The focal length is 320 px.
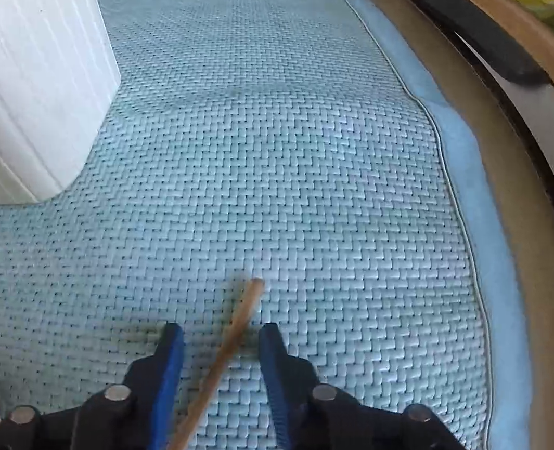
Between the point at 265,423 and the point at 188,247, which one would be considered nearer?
the point at 265,423

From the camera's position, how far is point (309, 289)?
137 mm

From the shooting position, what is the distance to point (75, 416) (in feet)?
0.202

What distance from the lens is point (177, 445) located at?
98 millimetres

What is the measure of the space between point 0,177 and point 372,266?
0.184 meters

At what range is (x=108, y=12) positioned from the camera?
0.884ft

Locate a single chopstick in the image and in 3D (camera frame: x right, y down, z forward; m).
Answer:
(218, 366), at (-0.022, 0.056, 0.116)

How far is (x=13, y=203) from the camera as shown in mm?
133

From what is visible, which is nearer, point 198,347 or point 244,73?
point 198,347

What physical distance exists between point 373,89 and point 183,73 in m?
0.137

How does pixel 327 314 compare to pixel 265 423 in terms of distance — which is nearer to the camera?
pixel 265 423

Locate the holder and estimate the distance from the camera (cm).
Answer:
(5, 80), 8.2 cm

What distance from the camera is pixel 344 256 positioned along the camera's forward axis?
0.147m

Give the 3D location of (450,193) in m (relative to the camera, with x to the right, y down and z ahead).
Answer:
(0.106, -0.020, 0.172)

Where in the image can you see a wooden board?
(537,34)

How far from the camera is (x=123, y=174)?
0.158 m

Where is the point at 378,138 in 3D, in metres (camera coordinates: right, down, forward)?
(0.064, -0.053, 0.186)

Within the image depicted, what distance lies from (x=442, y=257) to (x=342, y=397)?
0.349ft

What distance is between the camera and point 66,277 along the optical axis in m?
0.126

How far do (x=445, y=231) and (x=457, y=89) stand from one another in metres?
0.165

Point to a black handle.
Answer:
[479, 28]
